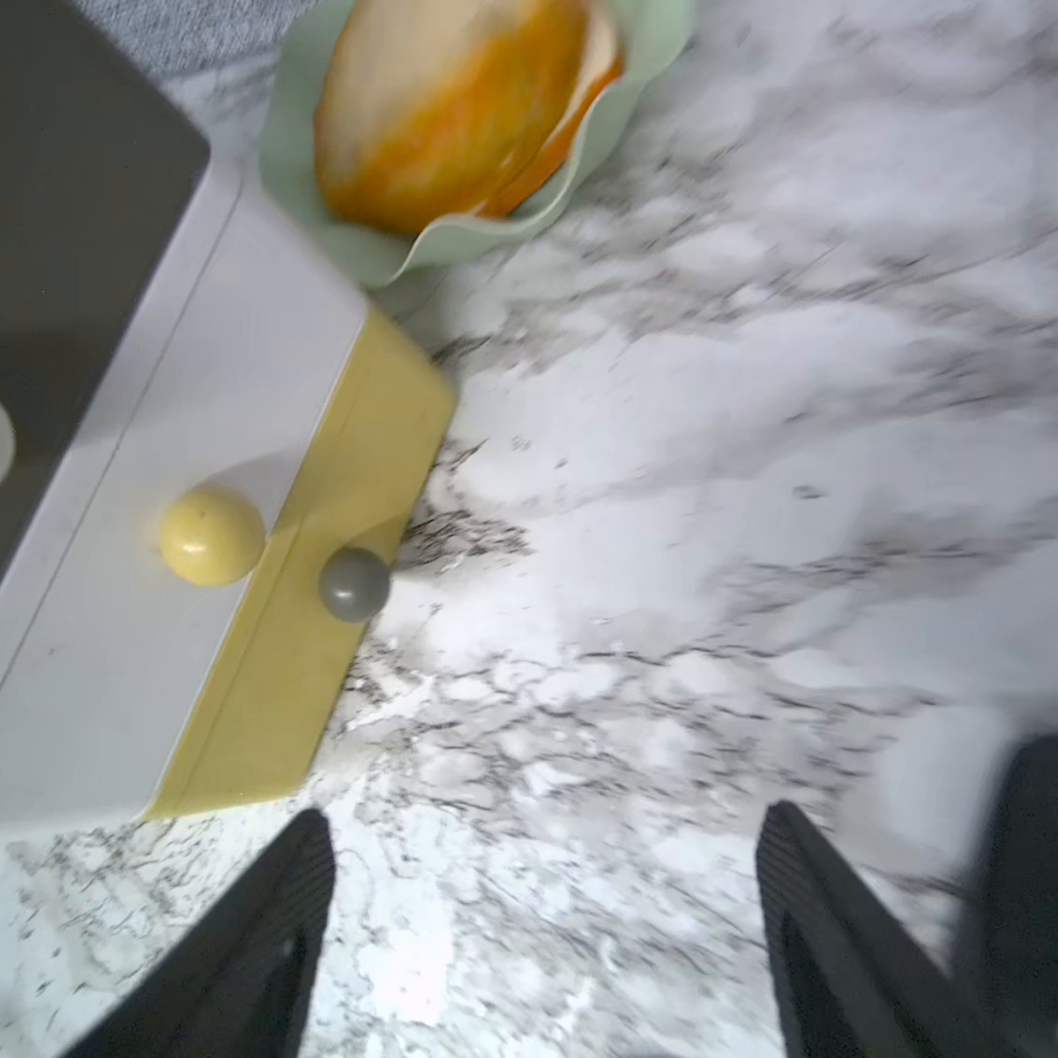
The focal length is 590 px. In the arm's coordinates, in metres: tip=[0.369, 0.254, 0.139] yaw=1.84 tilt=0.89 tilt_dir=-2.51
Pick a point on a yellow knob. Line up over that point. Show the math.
Yellow knob: at (210, 526)
Spot straight below the gripper: (680, 797)
Offset right in the picture: about -0.105 m
Offset up in the picture: about 0.068 m
Picture right, in the arm's axes = (cos(yaw), sin(yaw)) = (cos(1.84), sin(1.84)) = (-0.266, 0.964)
Picture up, in the arm's axes = (-sin(yaw), cos(yaw)) = (-0.964, -0.266)
Move = offset right * picture right + offset up * picture up = -0.105 * (-0.266, 0.964) + 0.068 * (-0.964, -0.266) = (-0.038, -0.119) m
Target = tip + move = (0.369, 0.254) + (-0.038, -0.119) = (0.331, 0.135) m
Length of the move = sqrt((-0.038)^2 + (-0.119)^2) = 0.125 m
Already lined up (within 0.02 m)? 0.125 >= 0.02, so no
